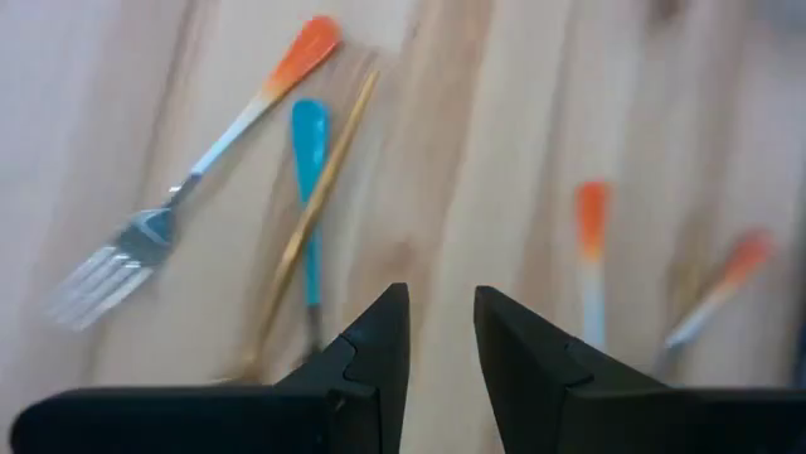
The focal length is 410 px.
How far to the left or right of where the gripper is pointing is the teal handle located at (x=309, y=112)?
Answer:
Left 5.7 cm.
Estimate the distance from the camera to the orange-tipped utensil located at (x=753, y=246).
Answer:
24.6 cm.
In this picture, the orange-tipped utensil located at (x=753, y=246) is left of the gripper or right?
Answer:
Right.
How far in front of the tool tip does the orange-handled fork located at (x=119, y=266) sit along the gripper's pointing direction, ignoring sideways offset?
Answer:
6.5 cm.
how much further forward from the fingertips to the teal handle located at (x=309, y=112)
Answer:
10.5 cm.
